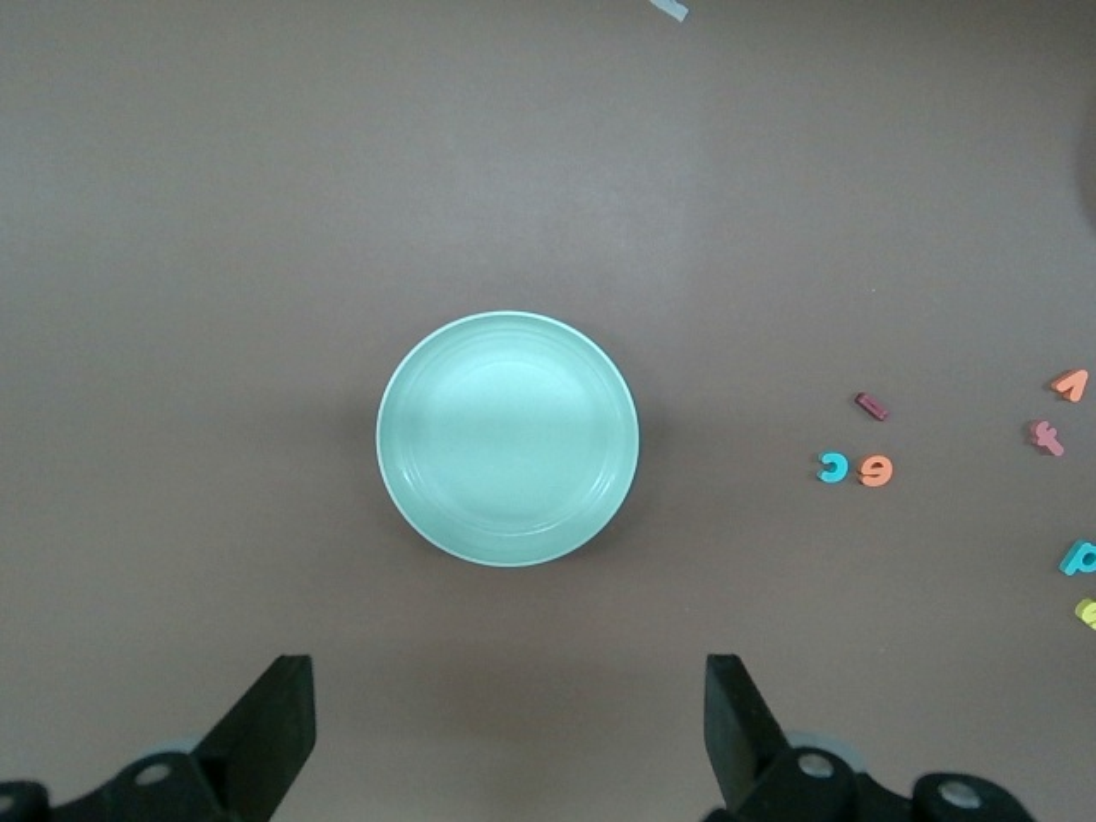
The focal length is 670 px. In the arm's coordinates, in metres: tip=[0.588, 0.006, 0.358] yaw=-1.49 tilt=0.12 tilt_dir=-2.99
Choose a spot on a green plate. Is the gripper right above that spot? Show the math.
Green plate: at (507, 427)
Spot straight below the gripper: (535, 403)
Offset right in the image ≈ -0.023 m
Offset up in the image ≈ -0.018 m
Image right, in the arm's axes = (cos(yaw), sin(yaw)) = (cos(-1.49), sin(-1.49)) = (0.081, -0.997)
Image up, in the arm's axes = (-sin(yaw), cos(yaw)) = (0.997, 0.081)
Move = offset right × image right + offset up × image up = -0.023 × (0.081, -0.997) + (-0.018) × (0.997, 0.081) = (-0.020, 0.021) m
Target = tip + move = (0.588, 0.006) + (-0.020, 0.021) = (0.568, 0.027) m
Length of the move = √((-0.020)² + 0.021²) = 0.029 m
Lined up (within 0.02 m)? 0.029 ≥ 0.02, so no
